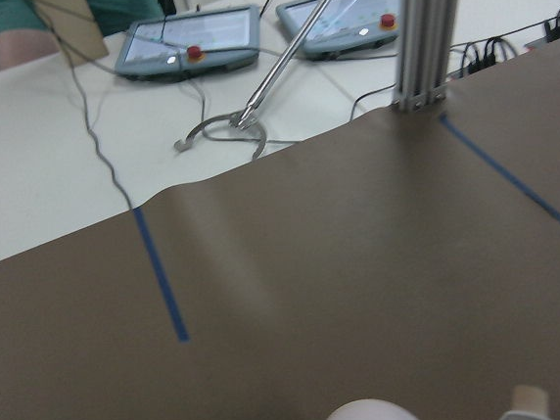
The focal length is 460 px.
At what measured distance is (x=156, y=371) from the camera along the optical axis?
0.413 m

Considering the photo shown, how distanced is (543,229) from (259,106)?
50.9cm

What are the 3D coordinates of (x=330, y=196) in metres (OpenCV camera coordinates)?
(0.059, -0.016, 0.538)

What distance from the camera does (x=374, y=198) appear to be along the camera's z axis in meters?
0.527

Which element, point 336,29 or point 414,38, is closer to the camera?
point 414,38

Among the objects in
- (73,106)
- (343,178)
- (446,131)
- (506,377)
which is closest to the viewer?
(506,377)

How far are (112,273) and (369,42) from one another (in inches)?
26.38

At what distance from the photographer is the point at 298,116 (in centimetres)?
78.8

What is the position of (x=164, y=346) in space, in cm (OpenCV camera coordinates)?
(-10.9, 12.9, 43.0)

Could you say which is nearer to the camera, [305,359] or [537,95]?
[305,359]

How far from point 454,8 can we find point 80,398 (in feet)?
1.866

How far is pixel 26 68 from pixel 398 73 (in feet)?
2.844

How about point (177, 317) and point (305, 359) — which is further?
point (177, 317)

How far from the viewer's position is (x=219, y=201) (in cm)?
55.3

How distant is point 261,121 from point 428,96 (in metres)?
0.283

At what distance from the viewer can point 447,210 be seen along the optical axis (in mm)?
503

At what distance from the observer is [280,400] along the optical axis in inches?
15.12

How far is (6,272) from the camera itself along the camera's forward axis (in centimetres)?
51.3

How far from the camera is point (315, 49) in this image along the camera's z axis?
0.886 meters

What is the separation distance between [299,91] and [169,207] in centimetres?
38.9

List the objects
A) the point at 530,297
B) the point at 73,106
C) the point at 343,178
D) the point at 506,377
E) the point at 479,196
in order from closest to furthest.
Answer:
the point at 506,377, the point at 530,297, the point at 479,196, the point at 343,178, the point at 73,106

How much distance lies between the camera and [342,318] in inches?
16.88

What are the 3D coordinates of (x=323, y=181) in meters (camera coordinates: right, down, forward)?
(0.053, -0.035, 0.555)
